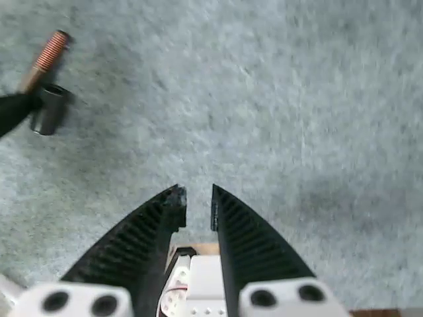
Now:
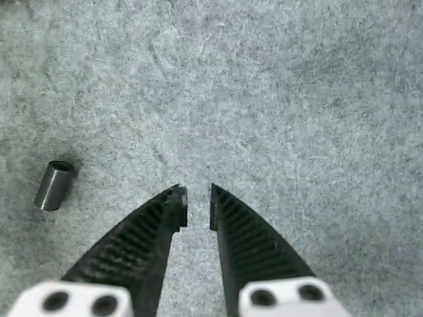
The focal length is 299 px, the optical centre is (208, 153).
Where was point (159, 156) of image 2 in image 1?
[159, 81]
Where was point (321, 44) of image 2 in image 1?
out of view
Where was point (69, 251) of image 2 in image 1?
[72, 177]
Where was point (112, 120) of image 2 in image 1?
[108, 41]
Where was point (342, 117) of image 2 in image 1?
[351, 40]
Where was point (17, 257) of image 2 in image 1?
[20, 183]
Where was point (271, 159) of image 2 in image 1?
[274, 85]
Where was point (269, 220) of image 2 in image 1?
[269, 148]
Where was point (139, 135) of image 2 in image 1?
[137, 58]
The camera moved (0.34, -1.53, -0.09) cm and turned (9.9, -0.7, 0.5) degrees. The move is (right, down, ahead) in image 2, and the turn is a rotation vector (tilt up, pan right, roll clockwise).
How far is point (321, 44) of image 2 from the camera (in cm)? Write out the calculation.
Same point in image 1: out of view, so can't triangulate
Estimated depth ≈ 19.7 cm
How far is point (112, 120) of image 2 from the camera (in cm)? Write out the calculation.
Same point in image 1: (108, 41)
Lens distortion: small
With the camera's turn undone = (108, 41) rotated by (-9.9, 0.7, -0.5) degrees = (116, 98)
Parallax in y = 98 - 120 = -22 px
Pixels from centre = 98 - 153 = -55 px
Depth = (focal length · move down - pixels from centre · move ahead) / parallax = (299 · (-1.53) - (-55) · (-0.09)) / (-22) = (-457.47 - 4.95) / (-22) = -462.42 / (-22) = 21.0 cm
